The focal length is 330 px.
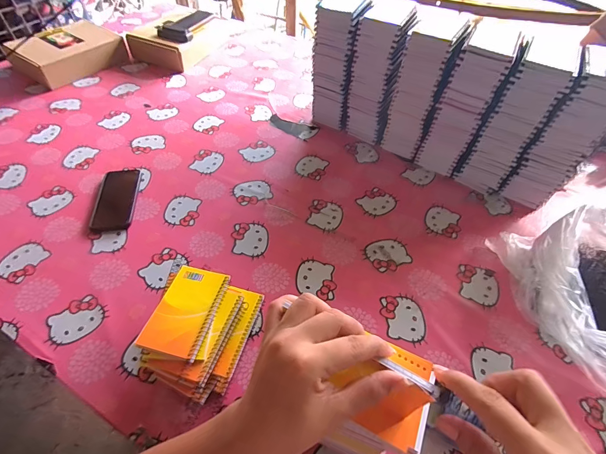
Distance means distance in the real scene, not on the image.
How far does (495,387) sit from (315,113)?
803 millimetres

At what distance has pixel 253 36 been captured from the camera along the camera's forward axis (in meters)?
1.251

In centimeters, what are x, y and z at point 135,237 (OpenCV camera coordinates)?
(-33.0, 2.0, 64.8)

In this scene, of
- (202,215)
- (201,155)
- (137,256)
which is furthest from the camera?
(201,155)

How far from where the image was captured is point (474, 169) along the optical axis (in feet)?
2.453

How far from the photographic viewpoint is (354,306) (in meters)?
0.573

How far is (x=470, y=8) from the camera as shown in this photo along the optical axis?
1413 millimetres

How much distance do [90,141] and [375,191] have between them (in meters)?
0.711

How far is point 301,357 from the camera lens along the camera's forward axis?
213 mm

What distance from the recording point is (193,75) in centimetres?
105.3

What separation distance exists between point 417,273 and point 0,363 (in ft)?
5.333

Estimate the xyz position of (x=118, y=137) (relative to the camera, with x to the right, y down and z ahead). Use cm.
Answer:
(-47.3, -23.0, 84.0)

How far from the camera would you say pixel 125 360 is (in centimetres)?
50.4

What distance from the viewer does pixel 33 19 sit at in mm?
1127

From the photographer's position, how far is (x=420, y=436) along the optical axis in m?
0.297

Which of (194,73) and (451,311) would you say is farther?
(194,73)

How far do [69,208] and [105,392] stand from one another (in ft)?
1.346

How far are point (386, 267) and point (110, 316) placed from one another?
493 mm

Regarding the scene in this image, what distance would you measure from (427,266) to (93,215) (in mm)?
674

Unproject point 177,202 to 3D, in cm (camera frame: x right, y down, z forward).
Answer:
(-27.1, -5.3, 71.0)

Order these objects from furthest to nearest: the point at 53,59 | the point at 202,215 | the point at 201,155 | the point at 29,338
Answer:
the point at 53,59 > the point at 201,155 > the point at 202,215 > the point at 29,338

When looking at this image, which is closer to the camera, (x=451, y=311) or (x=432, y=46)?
(x=451, y=311)

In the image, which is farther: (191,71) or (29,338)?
(191,71)
